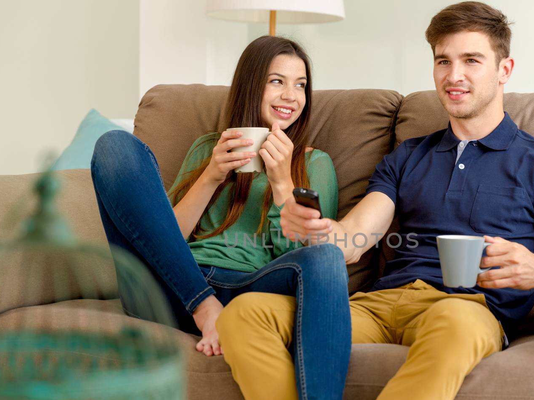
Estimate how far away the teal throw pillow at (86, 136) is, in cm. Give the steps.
Endpoints: (97, 111), (58, 170)
True size: about 22.4 cm
Apparent size = sqrt((97 - 58)^2 + (170 - 111)^2) = 71 px
Focal length: about 680 px
Depth = focal length * true size / apparent size = 680 * 22.4 / 71 = 214.5 cm
